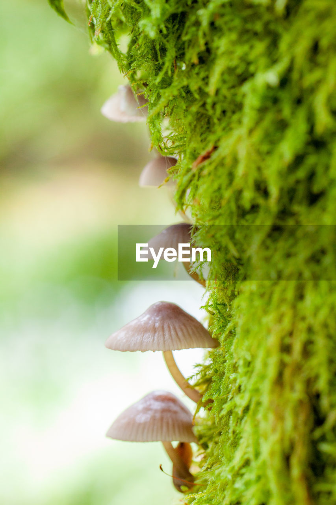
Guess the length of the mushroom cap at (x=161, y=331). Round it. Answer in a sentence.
Based on the photo, the length of the mushroom cap at (x=161, y=331) is estimated at 2 cm.

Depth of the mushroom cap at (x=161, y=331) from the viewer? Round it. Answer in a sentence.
In camera coordinates, the mushroom cap at (x=161, y=331) has a depth of 9 cm.

